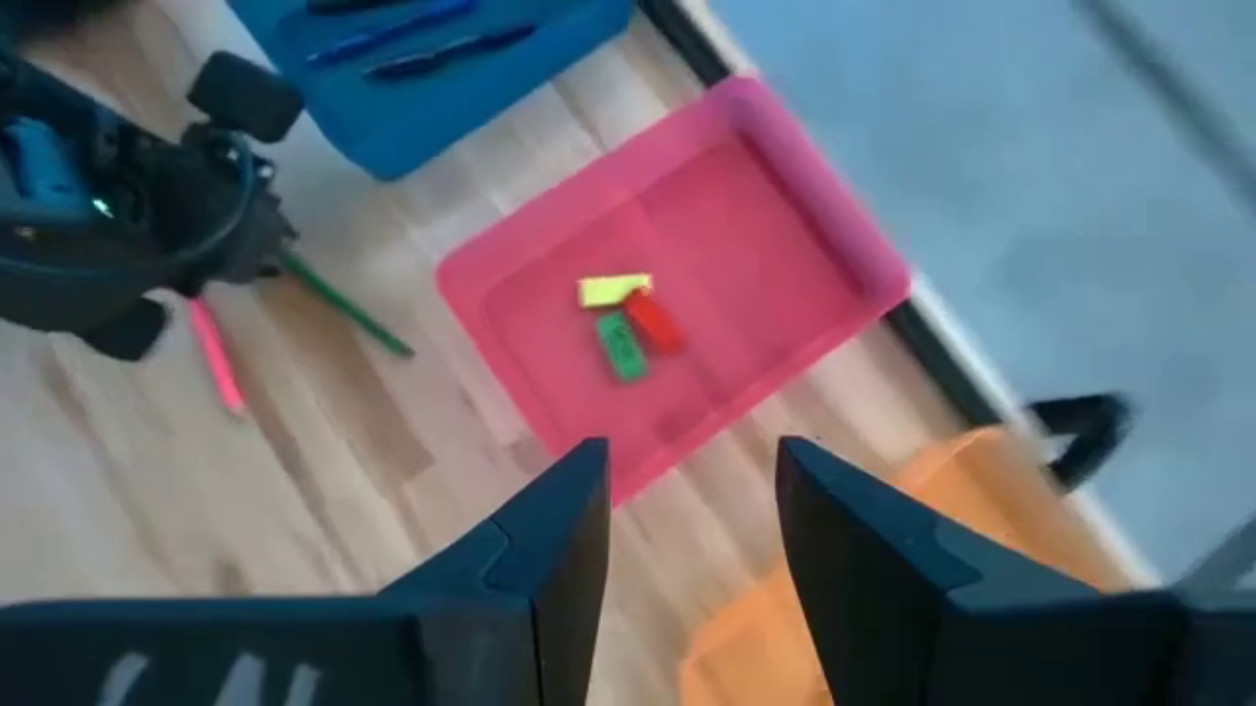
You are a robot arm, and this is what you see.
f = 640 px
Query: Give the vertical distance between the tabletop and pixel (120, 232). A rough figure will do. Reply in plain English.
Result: Its height is 7 inches.
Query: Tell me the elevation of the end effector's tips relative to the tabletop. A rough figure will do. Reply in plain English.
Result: The drop is 13 inches.
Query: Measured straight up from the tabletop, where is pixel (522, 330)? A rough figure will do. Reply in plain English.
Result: Its height is 0 inches.
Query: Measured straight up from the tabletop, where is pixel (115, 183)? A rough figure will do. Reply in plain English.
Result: Its height is 8 inches.
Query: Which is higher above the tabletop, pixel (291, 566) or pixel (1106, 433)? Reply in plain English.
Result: Pixel (1106, 433) is higher.
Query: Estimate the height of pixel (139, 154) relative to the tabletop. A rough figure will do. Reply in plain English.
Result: It's 8 inches up.
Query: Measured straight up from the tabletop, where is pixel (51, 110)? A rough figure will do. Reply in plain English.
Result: Its height is 8 inches.
